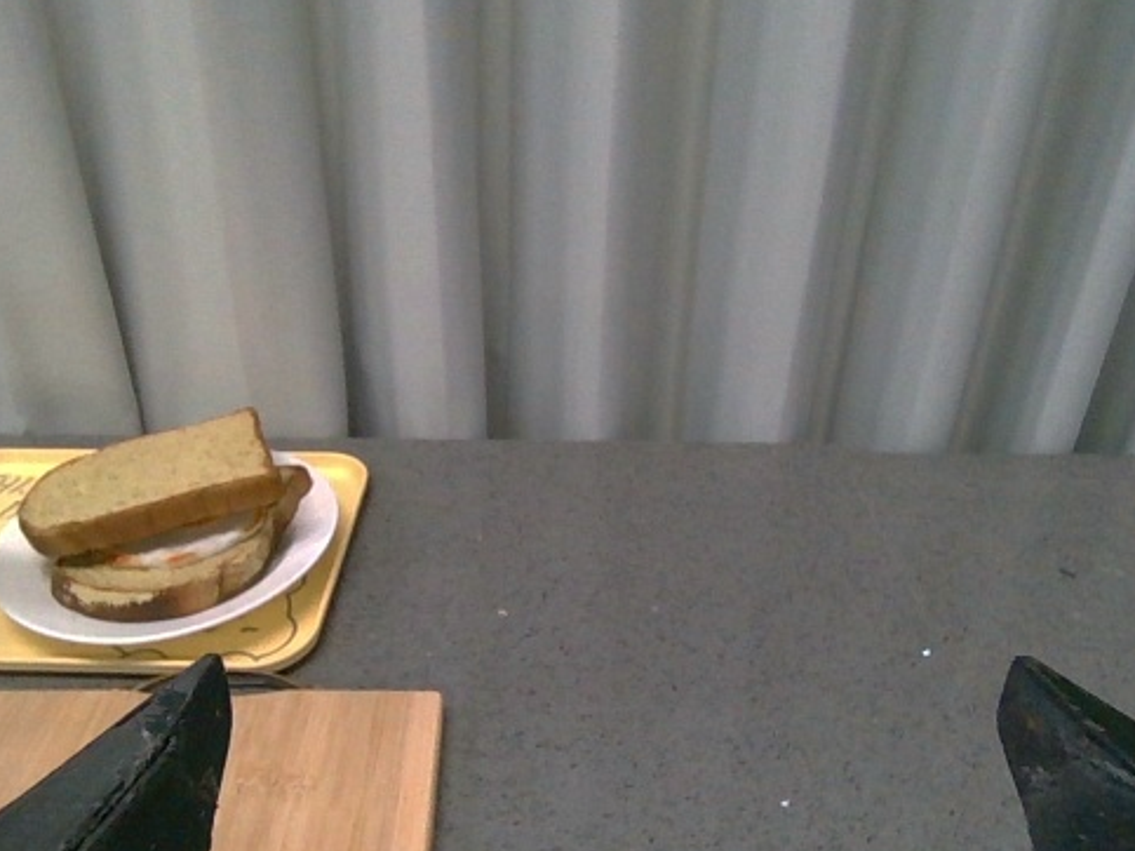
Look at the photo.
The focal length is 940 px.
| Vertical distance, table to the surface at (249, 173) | 21cm |
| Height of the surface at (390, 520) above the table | 0cm |
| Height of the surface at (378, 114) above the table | 25cm |
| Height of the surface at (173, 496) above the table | 8cm |
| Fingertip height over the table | 28cm |
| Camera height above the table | 35cm |
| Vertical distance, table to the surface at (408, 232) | 17cm |
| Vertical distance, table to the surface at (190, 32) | 30cm |
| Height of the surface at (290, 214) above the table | 18cm |
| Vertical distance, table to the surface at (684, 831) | 0cm |
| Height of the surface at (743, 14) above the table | 31cm |
